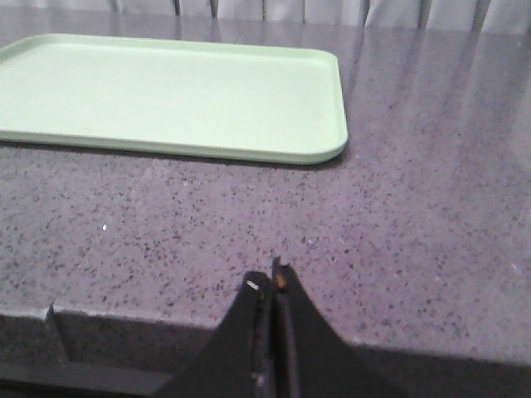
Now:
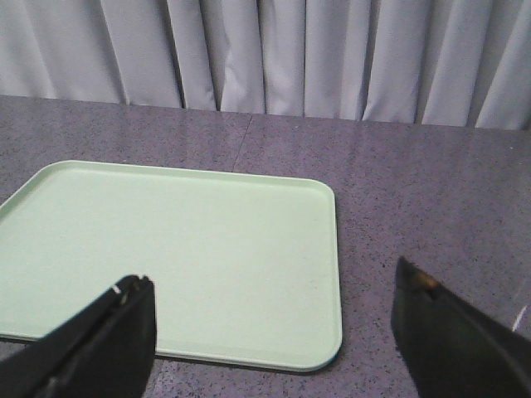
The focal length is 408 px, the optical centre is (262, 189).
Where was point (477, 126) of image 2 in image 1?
[483, 31]
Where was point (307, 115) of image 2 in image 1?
[307, 21]
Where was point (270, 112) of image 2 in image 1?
[268, 19]
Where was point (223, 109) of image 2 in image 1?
[219, 16]
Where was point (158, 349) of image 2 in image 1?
[147, 145]
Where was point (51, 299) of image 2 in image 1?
[32, 118]
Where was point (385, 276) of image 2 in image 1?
[392, 114]
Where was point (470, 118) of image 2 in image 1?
[476, 24]
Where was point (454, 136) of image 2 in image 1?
[459, 37]
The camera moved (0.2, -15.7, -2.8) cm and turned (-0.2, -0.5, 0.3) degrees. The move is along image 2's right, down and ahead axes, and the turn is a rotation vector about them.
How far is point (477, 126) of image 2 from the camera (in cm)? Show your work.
Match in image 1: (483, 31)
Lens distortion: small
With the camera's turn undone = (483, 31) rotated by (0.2, 0.5, -0.3) degrees = (487, 27)
Shift in y = 27 - 126 = -99 px
Pixels from centre = 27 - 189 = -162 px
Depth = (focal length * move down - pixels from centre * move ahead) / shift = (408 * (-15.7) - (-162) * (-2.8)) / (-99) = (-6405.6 - 453.6) / (-99) = -6859.2 / (-99) = 69.3 cm
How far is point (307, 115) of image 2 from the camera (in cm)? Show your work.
Match in image 1: (307, 21)
Lens distortion: small
With the camera's turn undone = (307, 21) rotated by (0.2, 0.5, -0.3) degrees = (310, 19)
Shift in y = 19 - 115 = -96 px
Pixels from centre = 19 - 189 = -170 px
Depth = (focal length * move down - pixels from centre * move ahead) / shift = (408 * (-15.7) - (-170) * (-2.8)) / (-96) = (-6405.6 - 476) / (-96) = -6881.6 / (-96) = 71.7 cm
